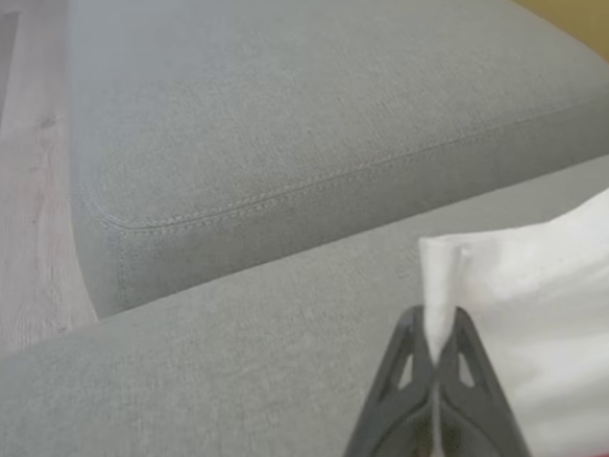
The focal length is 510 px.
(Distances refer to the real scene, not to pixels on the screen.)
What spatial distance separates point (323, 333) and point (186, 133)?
0.887 ft

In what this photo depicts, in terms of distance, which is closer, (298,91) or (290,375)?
(290,375)

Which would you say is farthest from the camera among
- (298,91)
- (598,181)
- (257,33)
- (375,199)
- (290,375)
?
(257,33)

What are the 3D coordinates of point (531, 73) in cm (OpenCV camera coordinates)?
(22.1, -15.6, 48.2)

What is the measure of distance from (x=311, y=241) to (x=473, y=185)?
15.6 centimetres

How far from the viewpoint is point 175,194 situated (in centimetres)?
43.1

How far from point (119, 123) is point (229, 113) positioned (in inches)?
4.13

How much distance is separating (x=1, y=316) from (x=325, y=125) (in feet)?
2.17

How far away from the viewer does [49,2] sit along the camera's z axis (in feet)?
6.71

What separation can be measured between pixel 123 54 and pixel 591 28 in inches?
21.17

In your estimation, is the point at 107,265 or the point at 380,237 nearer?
the point at 380,237

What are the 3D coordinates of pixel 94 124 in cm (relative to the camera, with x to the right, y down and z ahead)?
(-18.7, -9.4, 53.5)

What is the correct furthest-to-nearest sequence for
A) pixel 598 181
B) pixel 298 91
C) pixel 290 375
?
pixel 298 91, pixel 598 181, pixel 290 375

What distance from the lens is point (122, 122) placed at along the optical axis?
1.677 ft

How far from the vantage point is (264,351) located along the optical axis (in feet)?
0.84

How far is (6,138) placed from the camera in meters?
1.30

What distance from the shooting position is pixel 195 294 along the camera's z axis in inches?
12.58

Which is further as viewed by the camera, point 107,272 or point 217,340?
point 107,272

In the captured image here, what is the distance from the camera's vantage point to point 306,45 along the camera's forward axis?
0.54 m

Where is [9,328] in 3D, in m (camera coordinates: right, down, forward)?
(-0.425, 0.150, 0.849)

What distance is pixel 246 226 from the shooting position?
420 millimetres

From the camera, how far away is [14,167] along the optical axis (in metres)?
1.20

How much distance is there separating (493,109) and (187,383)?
0.36 m
